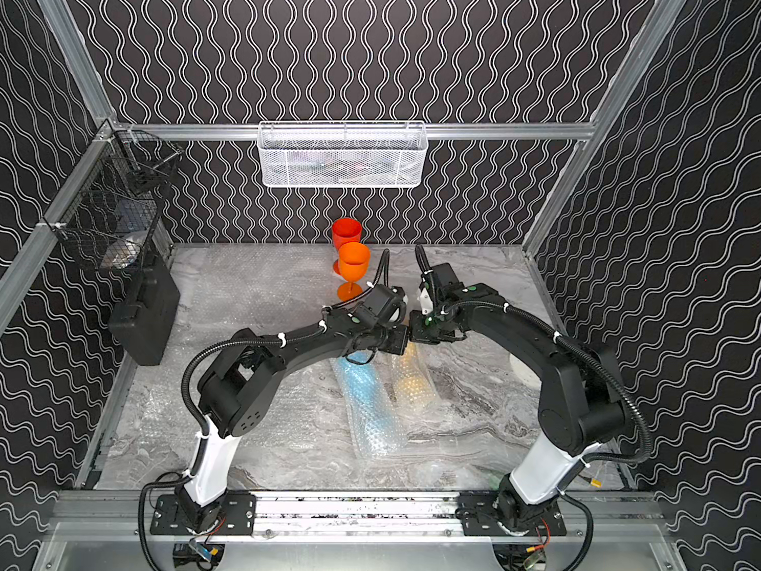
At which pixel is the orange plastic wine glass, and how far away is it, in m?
(354, 257), 1.027 m
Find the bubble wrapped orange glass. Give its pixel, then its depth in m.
(309, 422), 0.878 m
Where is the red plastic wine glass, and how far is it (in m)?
(345, 230), 1.074 m
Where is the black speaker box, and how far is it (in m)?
(143, 323), 0.830 m
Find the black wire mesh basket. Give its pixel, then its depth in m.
(109, 219), 0.955 m
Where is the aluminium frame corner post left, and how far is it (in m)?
(88, 75), 0.830 m
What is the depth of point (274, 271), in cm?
115.7
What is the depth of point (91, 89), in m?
0.854
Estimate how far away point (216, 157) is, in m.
1.031
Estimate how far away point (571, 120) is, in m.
0.944
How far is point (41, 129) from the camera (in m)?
0.729
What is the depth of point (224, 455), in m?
0.594
